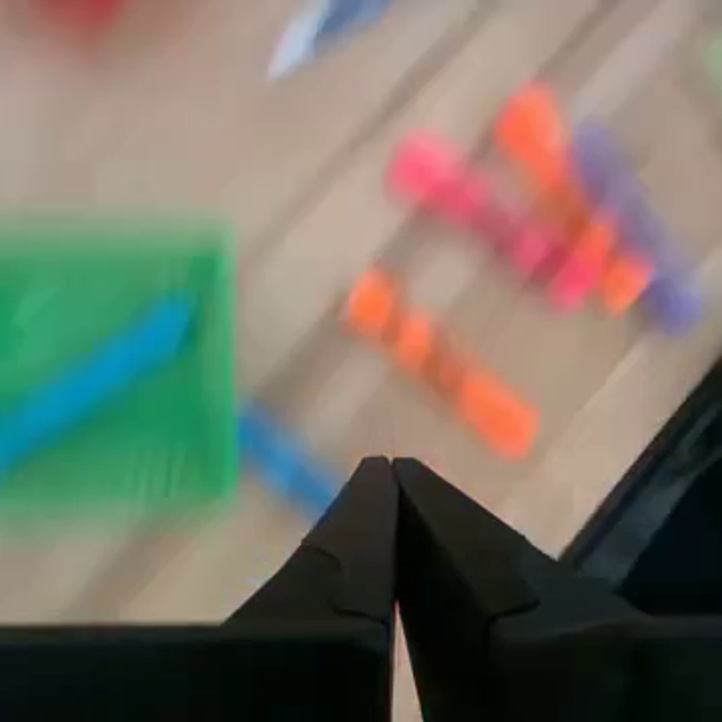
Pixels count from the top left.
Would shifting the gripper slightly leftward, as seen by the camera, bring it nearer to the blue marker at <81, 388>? yes
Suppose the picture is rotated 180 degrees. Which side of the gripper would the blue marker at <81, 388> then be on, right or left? right
